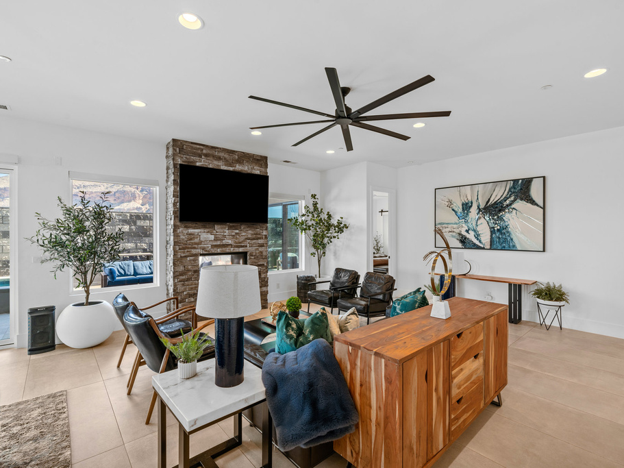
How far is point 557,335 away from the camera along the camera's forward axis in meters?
4.22

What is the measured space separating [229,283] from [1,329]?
167 inches

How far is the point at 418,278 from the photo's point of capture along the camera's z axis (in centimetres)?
622

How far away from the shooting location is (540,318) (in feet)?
15.3

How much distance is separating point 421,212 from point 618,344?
341cm

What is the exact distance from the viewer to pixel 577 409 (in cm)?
249

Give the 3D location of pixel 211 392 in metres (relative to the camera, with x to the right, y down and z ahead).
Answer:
(-0.54, 0.84, 1.65)

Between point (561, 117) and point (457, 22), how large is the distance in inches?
105

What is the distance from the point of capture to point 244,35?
7.34 feet

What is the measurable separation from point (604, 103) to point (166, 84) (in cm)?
458

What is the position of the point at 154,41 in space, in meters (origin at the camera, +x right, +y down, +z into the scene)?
(-1.17, -1.43, 2.30)

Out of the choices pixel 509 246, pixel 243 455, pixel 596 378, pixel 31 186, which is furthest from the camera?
pixel 509 246

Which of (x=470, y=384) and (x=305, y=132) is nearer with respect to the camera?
(x=470, y=384)

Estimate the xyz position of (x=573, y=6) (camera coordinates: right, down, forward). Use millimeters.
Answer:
(1649, -1432, 1939)

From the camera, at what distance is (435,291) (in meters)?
2.38

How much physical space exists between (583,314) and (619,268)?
0.79 meters

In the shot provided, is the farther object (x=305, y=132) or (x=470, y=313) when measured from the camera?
(x=305, y=132)

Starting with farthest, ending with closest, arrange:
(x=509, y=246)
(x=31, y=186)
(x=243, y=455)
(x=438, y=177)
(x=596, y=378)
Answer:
(x=438, y=177) > (x=509, y=246) > (x=31, y=186) > (x=596, y=378) > (x=243, y=455)

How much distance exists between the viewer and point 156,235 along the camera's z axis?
488 cm

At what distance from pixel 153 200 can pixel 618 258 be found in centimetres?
672

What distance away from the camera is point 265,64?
2611 millimetres

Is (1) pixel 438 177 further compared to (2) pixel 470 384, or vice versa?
(1) pixel 438 177

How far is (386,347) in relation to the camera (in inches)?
66.3
